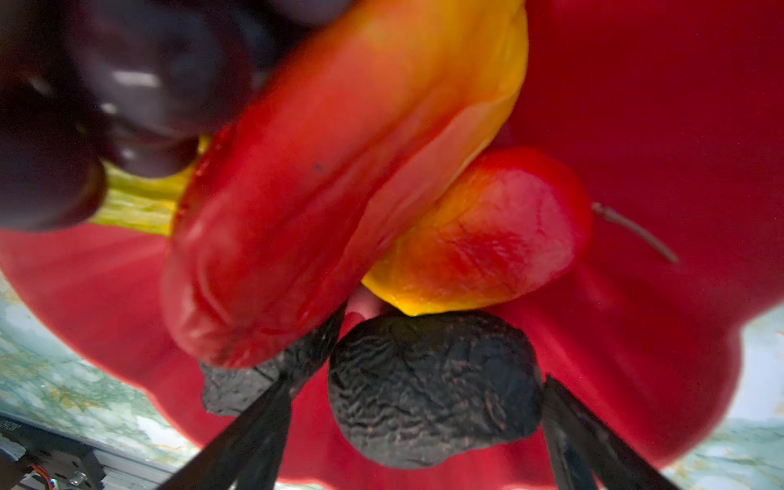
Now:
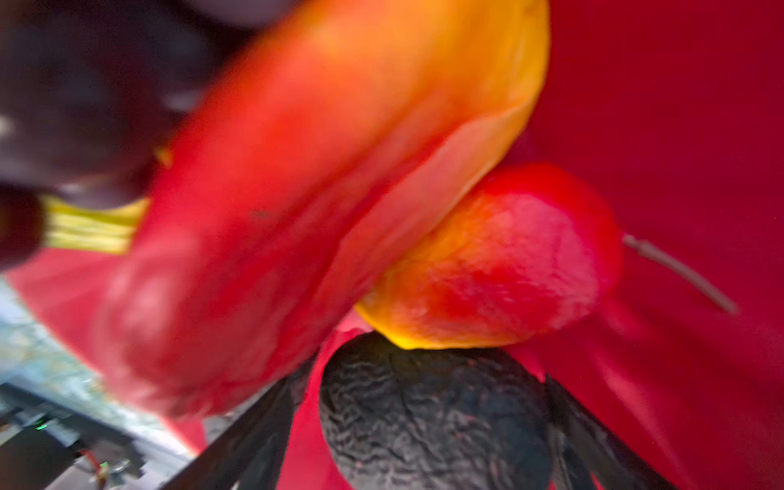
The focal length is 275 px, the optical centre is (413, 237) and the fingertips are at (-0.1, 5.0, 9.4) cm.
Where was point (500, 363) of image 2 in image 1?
[487, 318]
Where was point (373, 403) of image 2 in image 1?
[377, 369]
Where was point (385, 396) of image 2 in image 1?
[388, 360]
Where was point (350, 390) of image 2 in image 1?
[357, 363]
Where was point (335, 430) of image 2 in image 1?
[345, 405]
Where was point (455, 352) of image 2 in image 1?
[451, 314]
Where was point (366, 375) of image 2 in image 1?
[370, 346]
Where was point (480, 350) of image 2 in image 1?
[474, 311]
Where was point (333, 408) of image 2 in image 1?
[342, 385]
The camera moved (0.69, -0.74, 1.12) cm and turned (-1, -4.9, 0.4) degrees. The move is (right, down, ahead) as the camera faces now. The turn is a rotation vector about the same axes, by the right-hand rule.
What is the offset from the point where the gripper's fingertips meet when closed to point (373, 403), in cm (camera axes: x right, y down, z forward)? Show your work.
Same point in image 1: (377, 369)
Lens distortion: small
Without the rotation = (377, 369) rotated by (1, 4.9, -0.4) degrees = (402, 362)
Parallax in y = 362 - 403 = -41 px
Pixels from centre = 362 - 237 = 125 px
Depth = (focal length * move down - pixels from centre * move ahead) / parallax = (275 * (-0.74) - 125 * 1.12) / (-41) = (-203.5 - 140) / (-41) = -343.5 / (-41) = 8.4 cm
Right of the camera: about -1.3 cm
Down from the camera: about 4.8 cm
Offset = (right, down, depth) - fingertips = (-1.3, 4.8, 8.4) - (-0.1, 5.0, 9.4) = (-1.2, -0.2, -1.0) cm
Would closing now pinch that exact spot? yes
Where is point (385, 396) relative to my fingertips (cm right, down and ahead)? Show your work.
Same point in image 1: (388, 360)
Lens distortion: small
Without the rotation = (388, 360) rotated by (1, 4.9, -0.4) degrees = (413, 354)
Parallax in y = 354 - 396 = -42 px
Pixels from centre = 354 - 237 = 117 px
Depth = (focal length * move down - pixels from centre * move ahead) / parallax = (275 * (-0.74) - 117 * 1.12) / (-42) = (-203.5 - 131.04) / (-42) = -334.54 / (-42) = 8.0 cm
Right of the camera: about -0.8 cm
Down from the camera: about 4.3 cm
Offset = (right, down, depth) - fingertips = (-0.8, 4.3, 8.0) - (-0.1, 5.0, 9.4) = (-0.7, -0.7, -1.4) cm
Would closing now pinch that exact spot? maybe
